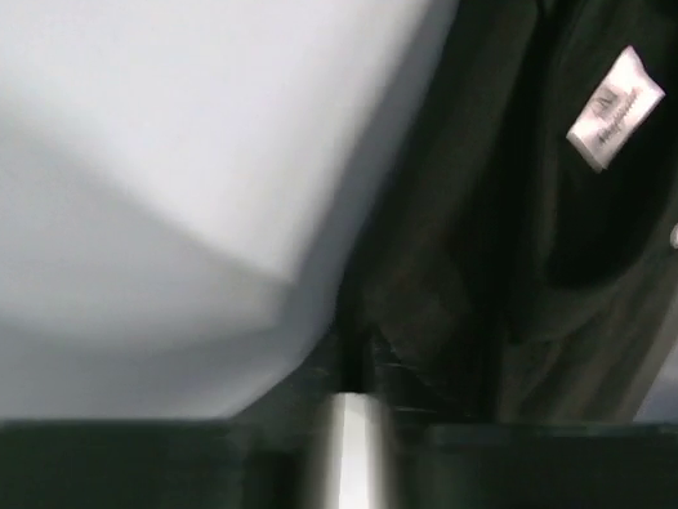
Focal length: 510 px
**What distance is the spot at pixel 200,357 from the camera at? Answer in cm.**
12.6 centimeters.

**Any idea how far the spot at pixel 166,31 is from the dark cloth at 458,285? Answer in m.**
0.109 meters.

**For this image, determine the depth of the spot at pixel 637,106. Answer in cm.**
17.2 centimeters.

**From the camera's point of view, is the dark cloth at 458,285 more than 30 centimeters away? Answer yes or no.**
No.

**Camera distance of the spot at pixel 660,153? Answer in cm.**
18.0 centimeters.

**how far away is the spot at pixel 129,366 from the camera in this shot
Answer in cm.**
11.5 centimeters.

